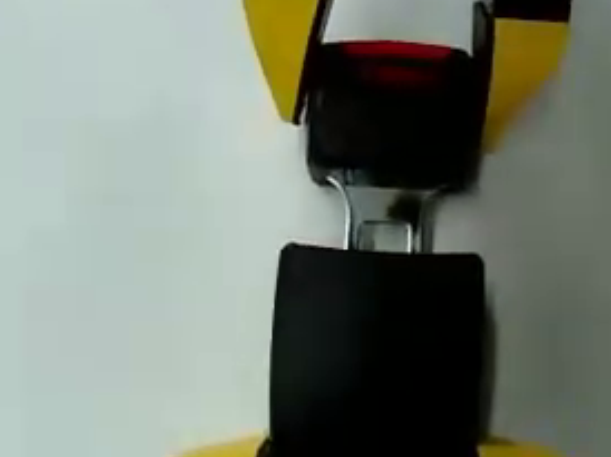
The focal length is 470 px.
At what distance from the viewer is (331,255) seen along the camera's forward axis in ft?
0.363

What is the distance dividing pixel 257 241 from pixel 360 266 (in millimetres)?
49

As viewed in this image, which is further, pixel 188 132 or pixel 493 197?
pixel 188 132

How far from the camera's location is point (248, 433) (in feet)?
0.428

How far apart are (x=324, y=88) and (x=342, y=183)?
0.029 meters

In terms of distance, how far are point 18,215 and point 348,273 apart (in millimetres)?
141

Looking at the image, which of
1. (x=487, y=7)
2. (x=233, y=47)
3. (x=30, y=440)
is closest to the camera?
(x=487, y=7)

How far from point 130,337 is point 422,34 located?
0.150 meters

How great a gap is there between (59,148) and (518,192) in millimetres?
174

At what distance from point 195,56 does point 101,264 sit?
3.42 inches

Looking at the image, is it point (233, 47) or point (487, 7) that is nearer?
point (487, 7)

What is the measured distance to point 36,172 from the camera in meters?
0.172

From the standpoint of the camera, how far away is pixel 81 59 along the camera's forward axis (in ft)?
0.616

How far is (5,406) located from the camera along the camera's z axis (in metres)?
0.144

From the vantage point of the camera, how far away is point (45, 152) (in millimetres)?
174

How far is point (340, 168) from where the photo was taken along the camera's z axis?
0.431 feet

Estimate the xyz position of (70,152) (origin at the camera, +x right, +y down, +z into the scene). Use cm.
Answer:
(-9.5, -2.9, 17.2)

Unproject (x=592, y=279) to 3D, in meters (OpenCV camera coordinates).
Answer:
(0.089, 0.017, 0.128)

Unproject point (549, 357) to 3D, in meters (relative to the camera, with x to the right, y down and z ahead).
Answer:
(0.071, 0.039, 0.123)

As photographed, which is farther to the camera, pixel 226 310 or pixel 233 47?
pixel 233 47

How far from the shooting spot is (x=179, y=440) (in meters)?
0.133

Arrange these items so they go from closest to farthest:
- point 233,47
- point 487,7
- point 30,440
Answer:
1. point 487,7
2. point 30,440
3. point 233,47

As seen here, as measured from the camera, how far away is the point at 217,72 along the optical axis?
172 millimetres
